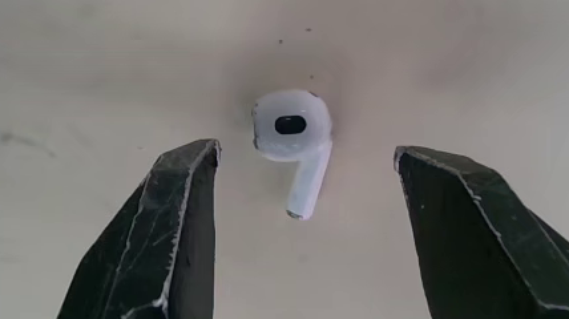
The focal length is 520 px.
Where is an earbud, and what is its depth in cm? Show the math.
Position in the image: (291, 117)
Endpoints: (290, 91), (297, 218)
Apparent size = √((297 - 290)² + (218 - 91)²) = 127 px
Physical size ≈ 2.8 cm
Depth = focal length × physical size / apparent size = 520 × 2.8 / 127 = 11.5 cm
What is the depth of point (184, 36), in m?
0.105
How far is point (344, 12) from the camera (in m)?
0.105
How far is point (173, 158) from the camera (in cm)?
10.0
